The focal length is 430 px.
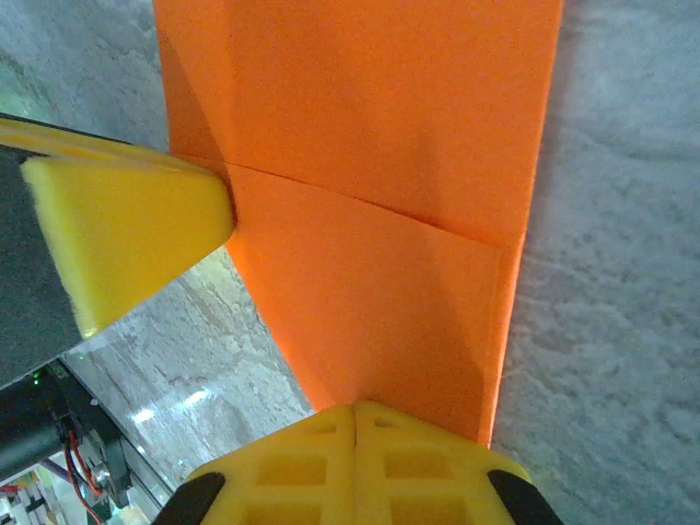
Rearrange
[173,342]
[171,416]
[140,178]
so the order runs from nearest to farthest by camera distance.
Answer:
[140,178], [173,342], [171,416]

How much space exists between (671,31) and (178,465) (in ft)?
0.739

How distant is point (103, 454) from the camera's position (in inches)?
10.60

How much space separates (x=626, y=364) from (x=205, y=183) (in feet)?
0.282

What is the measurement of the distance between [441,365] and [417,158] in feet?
0.116

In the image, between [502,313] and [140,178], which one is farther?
[140,178]

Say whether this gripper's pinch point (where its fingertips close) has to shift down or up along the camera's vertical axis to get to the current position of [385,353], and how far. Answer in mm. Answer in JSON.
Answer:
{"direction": "up", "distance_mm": 18}

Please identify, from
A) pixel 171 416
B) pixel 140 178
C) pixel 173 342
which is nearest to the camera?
pixel 140 178

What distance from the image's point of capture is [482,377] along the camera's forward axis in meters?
0.069

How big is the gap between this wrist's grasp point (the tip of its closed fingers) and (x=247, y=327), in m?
0.042

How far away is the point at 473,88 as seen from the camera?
5.7 cm

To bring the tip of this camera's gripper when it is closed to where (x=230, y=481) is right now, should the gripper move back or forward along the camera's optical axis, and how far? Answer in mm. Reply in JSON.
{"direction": "back", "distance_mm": 31}

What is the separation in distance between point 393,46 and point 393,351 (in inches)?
2.04

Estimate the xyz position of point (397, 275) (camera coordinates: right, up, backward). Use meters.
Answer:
(0.008, -0.002, -0.075)

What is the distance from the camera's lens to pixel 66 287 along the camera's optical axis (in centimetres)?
7.9

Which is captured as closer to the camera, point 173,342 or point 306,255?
point 306,255

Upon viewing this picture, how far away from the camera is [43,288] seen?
0.078 meters

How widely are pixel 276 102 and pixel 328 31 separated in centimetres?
1.8

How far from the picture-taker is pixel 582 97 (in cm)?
4.9

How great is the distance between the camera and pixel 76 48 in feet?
0.459

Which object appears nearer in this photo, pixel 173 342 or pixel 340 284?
pixel 340 284

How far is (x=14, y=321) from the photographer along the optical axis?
7.9 centimetres

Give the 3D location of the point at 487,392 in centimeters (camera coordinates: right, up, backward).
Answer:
(2.2, -2.1, -6.9)

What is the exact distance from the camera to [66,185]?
0.248 feet

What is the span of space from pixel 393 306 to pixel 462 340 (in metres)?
0.014

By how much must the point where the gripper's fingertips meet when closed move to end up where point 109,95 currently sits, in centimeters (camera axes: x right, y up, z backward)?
(-7.7, 8.8, -4.0)

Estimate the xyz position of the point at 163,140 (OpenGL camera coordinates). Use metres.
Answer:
(-0.053, 0.034, -0.119)
